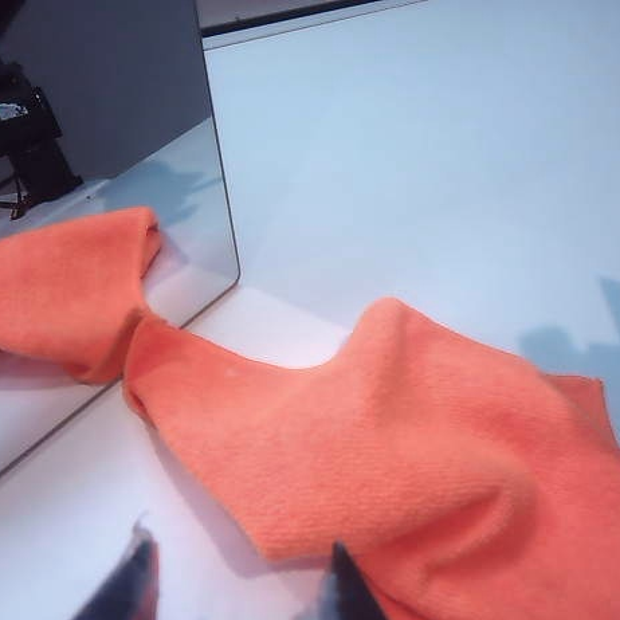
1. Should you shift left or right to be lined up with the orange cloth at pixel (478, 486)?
I'd say right.
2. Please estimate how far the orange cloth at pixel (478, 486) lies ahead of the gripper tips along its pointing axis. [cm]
11.1 cm more.
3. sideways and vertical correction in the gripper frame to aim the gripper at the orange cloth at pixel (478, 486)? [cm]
Move 7.7 cm right and 8.9 cm down.
